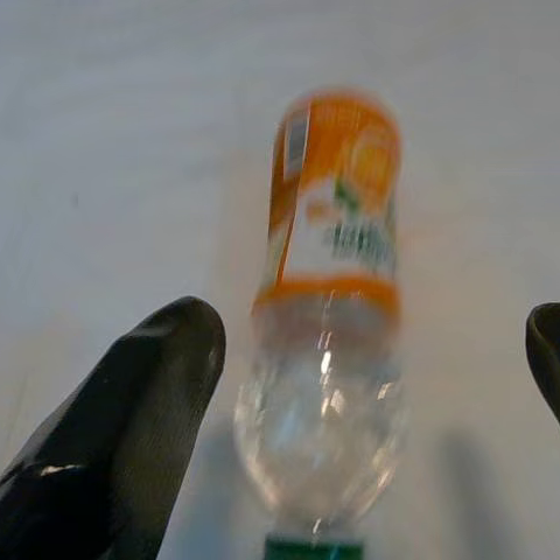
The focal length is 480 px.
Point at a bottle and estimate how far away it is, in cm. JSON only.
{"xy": [330, 303], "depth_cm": 13.9}
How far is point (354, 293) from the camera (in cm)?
14.1
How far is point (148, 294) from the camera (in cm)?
17.6
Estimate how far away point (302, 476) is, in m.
0.144
